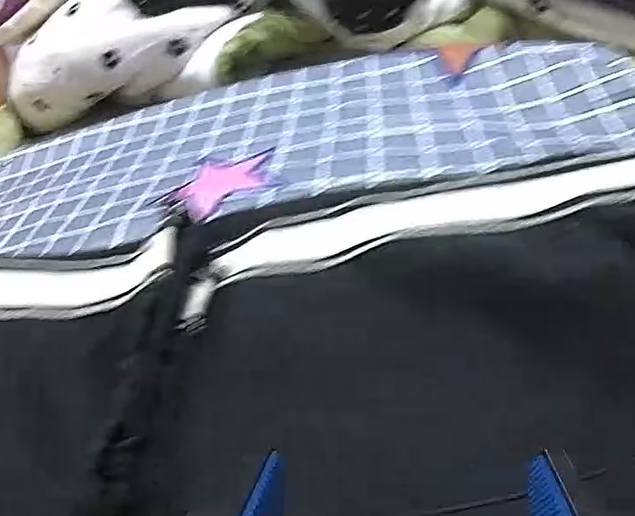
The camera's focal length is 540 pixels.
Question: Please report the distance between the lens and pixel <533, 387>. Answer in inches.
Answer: I'd say 8.2 inches.

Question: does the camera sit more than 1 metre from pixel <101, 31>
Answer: no

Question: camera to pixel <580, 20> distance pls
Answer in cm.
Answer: Pixel <580, 20> sits about 61.2 centimetres away.

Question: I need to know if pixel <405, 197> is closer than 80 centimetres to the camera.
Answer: yes

